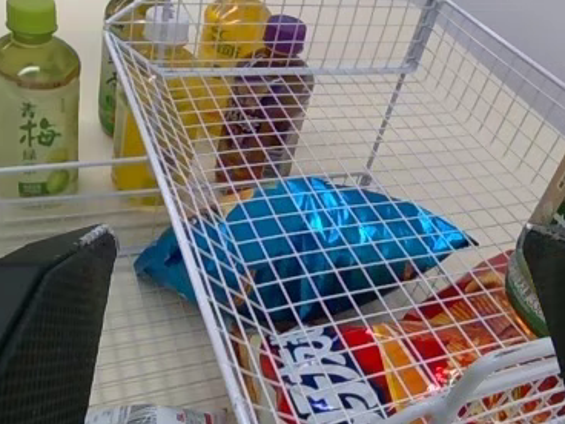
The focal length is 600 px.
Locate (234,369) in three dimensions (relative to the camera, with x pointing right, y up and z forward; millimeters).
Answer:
(-13, -44, 170)

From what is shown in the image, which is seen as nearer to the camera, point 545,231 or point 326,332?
point 545,231

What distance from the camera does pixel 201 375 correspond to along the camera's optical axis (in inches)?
13.85

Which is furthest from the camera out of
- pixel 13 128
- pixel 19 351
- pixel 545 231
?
pixel 13 128

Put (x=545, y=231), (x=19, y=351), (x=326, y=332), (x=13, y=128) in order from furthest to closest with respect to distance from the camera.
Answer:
(x=13, y=128), (x=326, y=332), (x=545, y=231), (x=19, y=351)

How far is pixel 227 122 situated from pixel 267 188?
0.11 metres

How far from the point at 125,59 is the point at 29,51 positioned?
104 millimetres

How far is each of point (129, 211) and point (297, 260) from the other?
17.6cm

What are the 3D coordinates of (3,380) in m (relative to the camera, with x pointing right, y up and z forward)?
(-0.029, -0.017, 0.062)

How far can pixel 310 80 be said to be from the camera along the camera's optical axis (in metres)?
0.42

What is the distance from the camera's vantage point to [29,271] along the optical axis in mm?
73

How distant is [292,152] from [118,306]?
176 millimetres

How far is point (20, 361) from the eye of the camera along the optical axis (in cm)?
6.5

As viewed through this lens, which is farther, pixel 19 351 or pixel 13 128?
pixel 13 128

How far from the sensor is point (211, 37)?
0.43 metres

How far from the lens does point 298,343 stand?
294 mm

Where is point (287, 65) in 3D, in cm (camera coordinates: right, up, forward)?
(0.4, 10.3, 41.8)

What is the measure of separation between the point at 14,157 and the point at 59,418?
0.36m

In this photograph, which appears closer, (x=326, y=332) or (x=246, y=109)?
(x=326, y=332)

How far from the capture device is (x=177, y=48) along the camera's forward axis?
0.35 meters

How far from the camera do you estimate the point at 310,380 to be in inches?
10.89

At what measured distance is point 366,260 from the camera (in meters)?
0.34

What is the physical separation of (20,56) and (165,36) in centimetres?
10.3
